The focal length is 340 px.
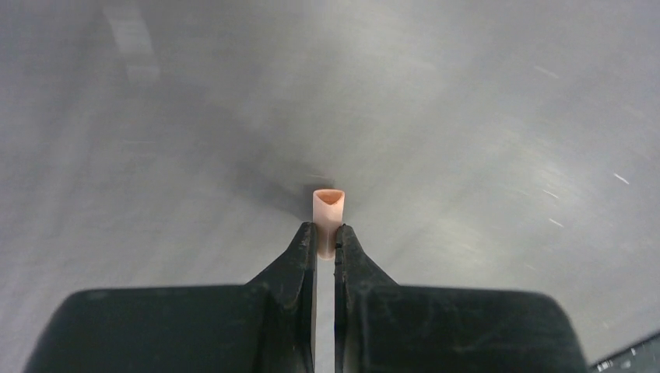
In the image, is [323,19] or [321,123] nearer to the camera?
[323,19]

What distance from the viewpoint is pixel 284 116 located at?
126mm

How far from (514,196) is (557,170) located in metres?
0.021

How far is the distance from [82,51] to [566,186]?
0.204 metres

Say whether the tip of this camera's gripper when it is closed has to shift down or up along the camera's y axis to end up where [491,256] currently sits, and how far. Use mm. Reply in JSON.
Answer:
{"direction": "down", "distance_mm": 20}

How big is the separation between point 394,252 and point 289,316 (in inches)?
5.35

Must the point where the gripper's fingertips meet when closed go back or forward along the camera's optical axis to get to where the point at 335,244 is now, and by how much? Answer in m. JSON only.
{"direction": "back", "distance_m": 0.035}

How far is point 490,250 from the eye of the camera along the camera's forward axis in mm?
181

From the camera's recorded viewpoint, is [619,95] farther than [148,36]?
Yes

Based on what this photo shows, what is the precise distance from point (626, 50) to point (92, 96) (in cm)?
19.4

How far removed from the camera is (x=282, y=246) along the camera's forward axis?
16.3cm

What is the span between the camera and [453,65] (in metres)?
0.121

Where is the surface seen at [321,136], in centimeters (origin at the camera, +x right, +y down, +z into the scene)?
(-0.3, -2.1, 13.2)

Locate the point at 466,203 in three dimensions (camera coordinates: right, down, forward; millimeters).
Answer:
(65, 7, 159)

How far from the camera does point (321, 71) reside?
0.386 ft

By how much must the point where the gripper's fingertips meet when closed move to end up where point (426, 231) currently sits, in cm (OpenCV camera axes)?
(5.0, 0.4, 1.8)

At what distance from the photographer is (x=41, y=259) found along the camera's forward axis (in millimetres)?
153

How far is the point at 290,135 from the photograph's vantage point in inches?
5.14

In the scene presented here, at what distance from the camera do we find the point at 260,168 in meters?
0.137

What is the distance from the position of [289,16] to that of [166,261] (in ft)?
0.408

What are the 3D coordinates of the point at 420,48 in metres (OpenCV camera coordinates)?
(0.032, -0.049, 0.116)

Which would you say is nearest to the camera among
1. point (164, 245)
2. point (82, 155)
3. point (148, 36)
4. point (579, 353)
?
point (579, 353)

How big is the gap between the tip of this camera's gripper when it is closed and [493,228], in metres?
0.089

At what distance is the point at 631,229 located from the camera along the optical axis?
0.598 feet

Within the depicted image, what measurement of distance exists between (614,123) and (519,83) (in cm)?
5.3

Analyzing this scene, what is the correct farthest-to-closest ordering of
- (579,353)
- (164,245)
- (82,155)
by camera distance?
(164,245), (82,155), (579,353)

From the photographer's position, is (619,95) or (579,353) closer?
(579,353)
